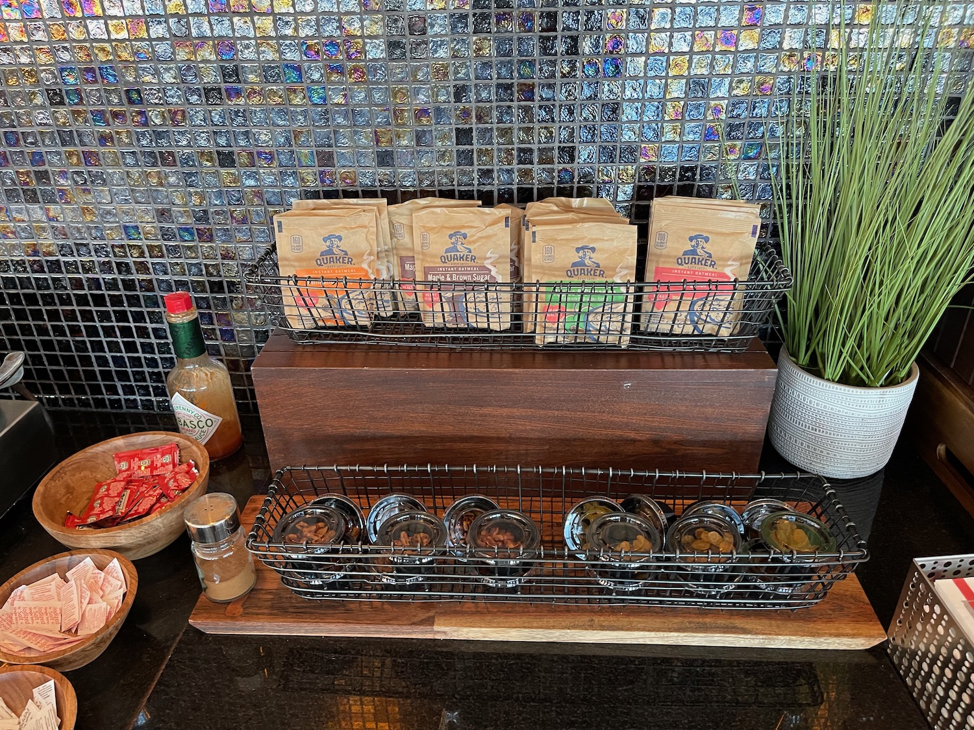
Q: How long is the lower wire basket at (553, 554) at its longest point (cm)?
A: I'd say 46.9cm.
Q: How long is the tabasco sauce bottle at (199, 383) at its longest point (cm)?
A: I'd say 15.5cm.
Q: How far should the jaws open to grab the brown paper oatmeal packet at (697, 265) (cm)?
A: Just about 8.3cm.
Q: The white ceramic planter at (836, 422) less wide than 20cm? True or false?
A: true
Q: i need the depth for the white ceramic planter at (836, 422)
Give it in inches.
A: Depth: 31.6in.
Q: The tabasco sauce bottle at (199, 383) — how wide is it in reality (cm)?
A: Around 5.5cm across.
